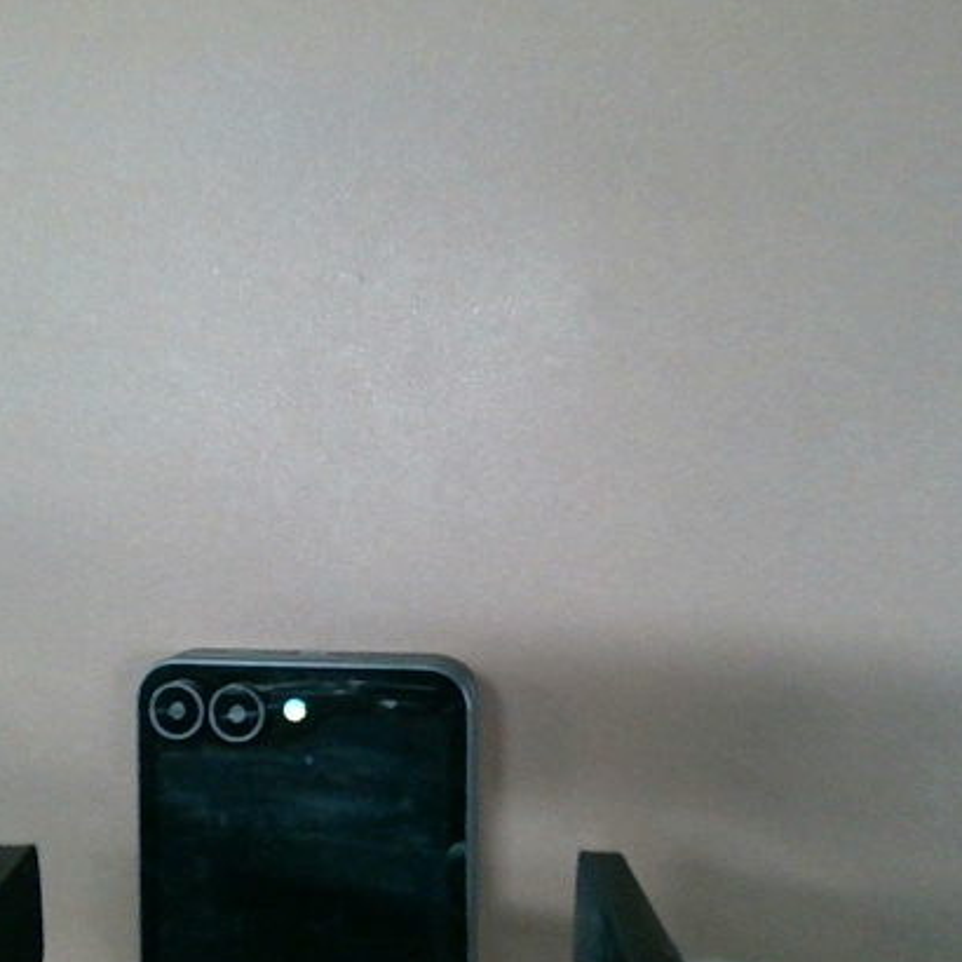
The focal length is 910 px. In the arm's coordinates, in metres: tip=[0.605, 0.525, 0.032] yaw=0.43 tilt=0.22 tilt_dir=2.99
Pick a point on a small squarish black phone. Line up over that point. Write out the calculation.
Small squarish black phone: pixel (306, 857)
Where the gripper would land: (342, 837)
Offset right in the picture ≈ -0.008 m
Offset up in the picture ≈ -0.005 m
Picture right, in the arm's axes = (cos(yaw), sin(yaw)) = (cos(0.43), sin(0.43)) = (0.909, 0.417)
Picture up, in the arm's axes = (-sin(yaw), cos(yaw)) = (-0.417, 0.909)
Move = offset right * picture right + offset up * picture up = -0.008 * (0.909, 0.417) + (-0.005) * (-0.417, 0.909) = (-0.005, -0.008) m
New position = tip + move = (0.605, 0.525) + (-0.005, -0.008) = (0.600, 0.517) m
Distance to move = sqrt((-0.005)^2 + (-0.008)^2) = 0.009 m
Lined up before the move (within 0.02 m)? 0.009 < 0.02, so yes
